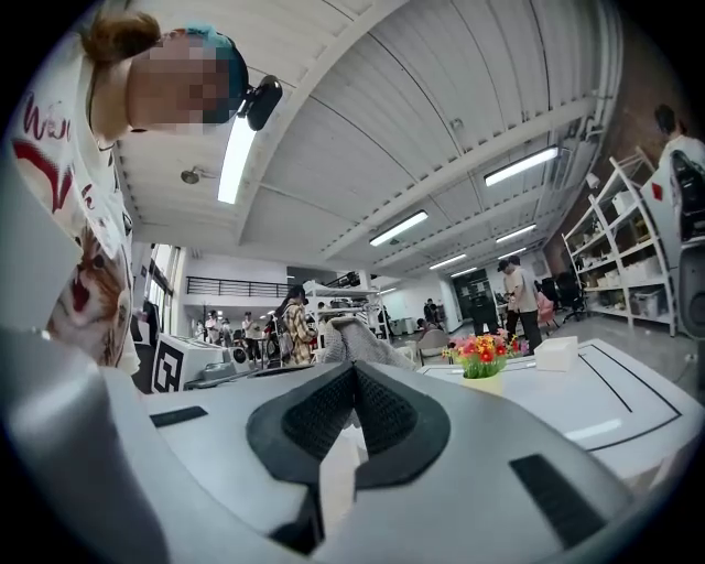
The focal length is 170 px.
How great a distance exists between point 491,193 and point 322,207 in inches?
129.57

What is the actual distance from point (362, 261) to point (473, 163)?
3658mm

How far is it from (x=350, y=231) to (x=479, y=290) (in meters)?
4.720

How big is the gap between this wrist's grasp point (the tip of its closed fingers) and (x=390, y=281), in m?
5.091

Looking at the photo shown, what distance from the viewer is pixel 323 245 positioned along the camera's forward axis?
3.797 metres

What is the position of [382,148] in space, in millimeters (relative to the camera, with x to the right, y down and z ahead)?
(326, -1590, 1673)

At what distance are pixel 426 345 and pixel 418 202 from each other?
2.466m

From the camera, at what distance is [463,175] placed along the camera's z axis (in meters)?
2.136

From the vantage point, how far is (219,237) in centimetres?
261.6

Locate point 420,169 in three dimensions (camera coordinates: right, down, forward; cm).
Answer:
(92.1, -158.8, 202.2)

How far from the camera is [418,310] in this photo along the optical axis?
489.6 cm

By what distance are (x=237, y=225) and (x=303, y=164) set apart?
1466mm

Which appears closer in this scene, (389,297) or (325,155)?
(325,155)

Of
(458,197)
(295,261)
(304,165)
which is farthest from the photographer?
(295,261)

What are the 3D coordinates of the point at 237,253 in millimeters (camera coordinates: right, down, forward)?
(-2413, -539, 2952)

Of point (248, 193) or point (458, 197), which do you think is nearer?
point (248, 193)

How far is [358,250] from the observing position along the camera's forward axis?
171.23 inches

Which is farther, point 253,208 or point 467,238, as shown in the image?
point 467,238

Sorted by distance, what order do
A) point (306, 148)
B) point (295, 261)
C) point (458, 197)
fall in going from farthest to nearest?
point (295, 261), point (458, 197), point (306, 148)

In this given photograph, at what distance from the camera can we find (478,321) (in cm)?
267.9

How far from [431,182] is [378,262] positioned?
3.100 m

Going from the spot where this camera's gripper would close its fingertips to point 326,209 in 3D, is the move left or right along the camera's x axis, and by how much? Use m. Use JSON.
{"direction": "left", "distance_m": 0.477}

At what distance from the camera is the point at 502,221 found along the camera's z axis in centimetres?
360.5

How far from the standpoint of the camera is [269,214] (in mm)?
2471

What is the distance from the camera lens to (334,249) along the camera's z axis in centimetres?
377.0

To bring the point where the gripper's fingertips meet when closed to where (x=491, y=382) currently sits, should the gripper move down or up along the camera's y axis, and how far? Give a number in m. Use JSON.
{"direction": "down", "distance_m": 0.206}

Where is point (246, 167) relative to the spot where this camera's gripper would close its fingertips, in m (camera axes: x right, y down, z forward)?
(-1.300, -1.397, 1.440)
